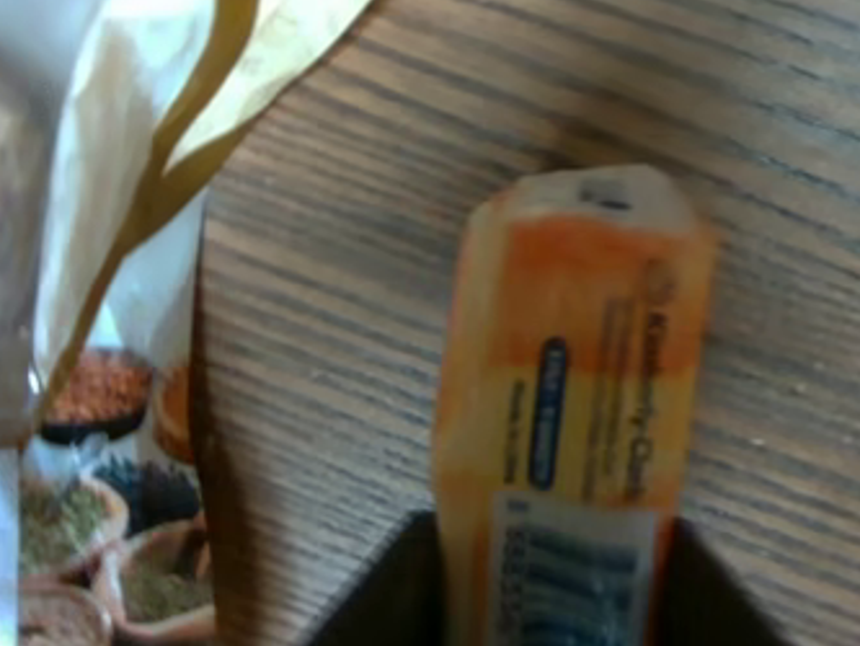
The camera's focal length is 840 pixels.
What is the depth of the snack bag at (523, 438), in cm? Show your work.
True span ≈ 2.4 cm
Endpoints: (435, 426), (683, 461)
Span in the image = √((683 − 435)² + (461 − 426)²) = 250 px
Depth = focal length × true span ÷ span in the image = 840 × 2.4 ÷ 250 = 8.1 cm
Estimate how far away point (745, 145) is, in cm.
12.4
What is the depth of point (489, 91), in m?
0.128
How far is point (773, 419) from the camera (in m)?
0.129
